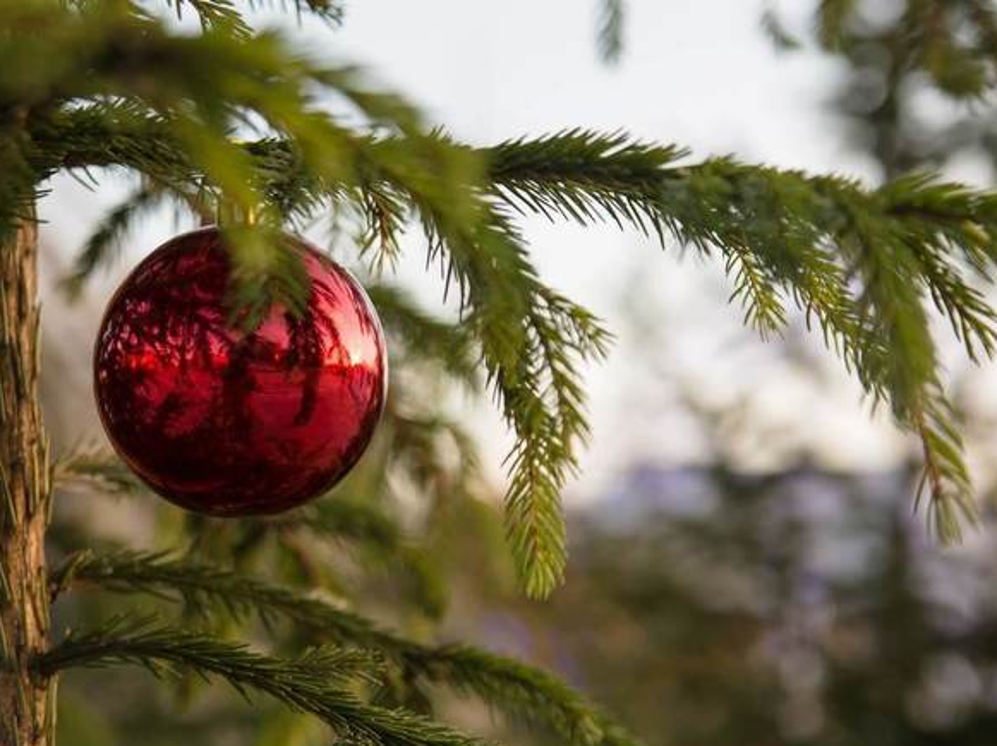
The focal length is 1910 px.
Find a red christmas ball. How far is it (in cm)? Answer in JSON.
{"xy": [237, 379], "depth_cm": 42.4}
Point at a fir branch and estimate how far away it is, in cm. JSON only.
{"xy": [450, 671], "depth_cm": 52.9}
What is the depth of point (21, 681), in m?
0.473
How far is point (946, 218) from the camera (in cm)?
42.0
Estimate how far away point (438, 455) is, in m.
0.657
